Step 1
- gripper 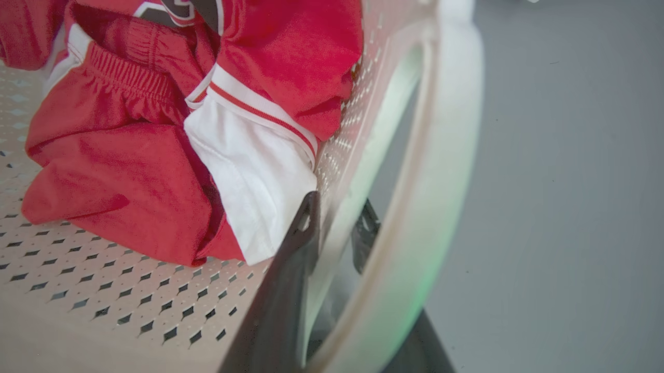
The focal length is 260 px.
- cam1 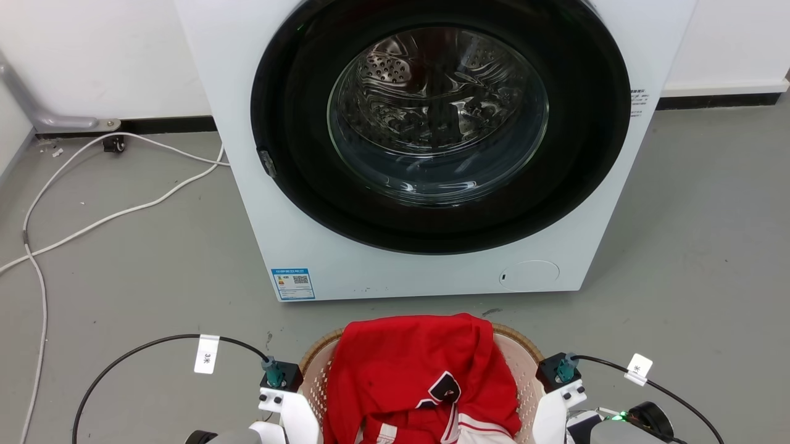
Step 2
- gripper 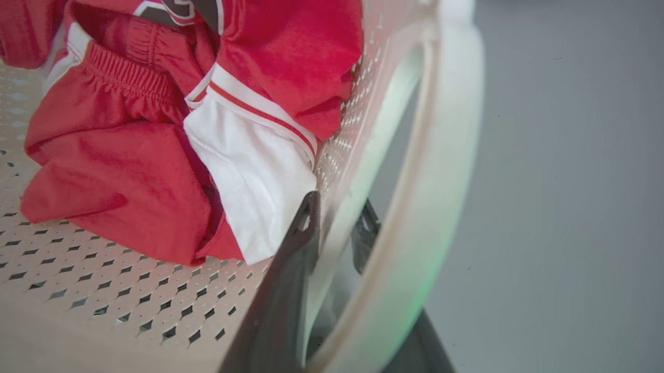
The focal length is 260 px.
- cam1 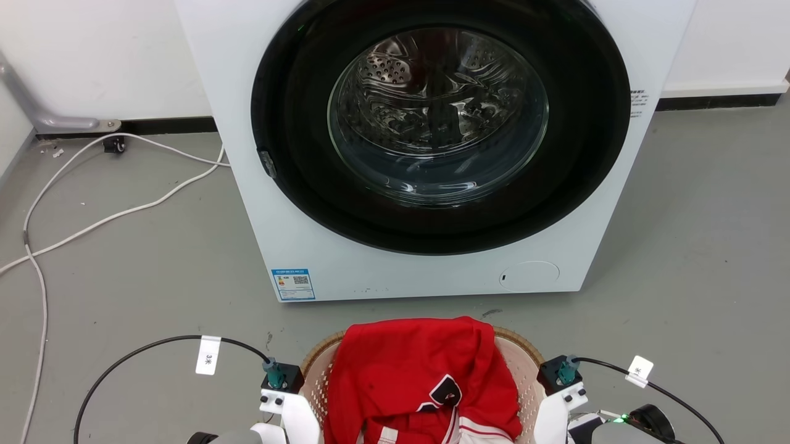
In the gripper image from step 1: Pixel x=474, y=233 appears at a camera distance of 0.434 meters.
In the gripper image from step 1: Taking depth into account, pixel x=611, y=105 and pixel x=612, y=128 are 0.044 meters apart.
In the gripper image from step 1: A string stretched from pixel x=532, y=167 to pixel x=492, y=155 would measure 0.080 meters.
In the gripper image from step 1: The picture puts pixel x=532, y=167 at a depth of 0.443 meters.
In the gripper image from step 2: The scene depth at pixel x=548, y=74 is 0.442 meters.
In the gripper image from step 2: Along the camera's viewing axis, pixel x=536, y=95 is 0.442 meters out.
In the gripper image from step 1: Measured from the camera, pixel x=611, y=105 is 0.444 meters away.
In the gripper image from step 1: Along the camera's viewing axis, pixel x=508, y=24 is 0.440 meters out.
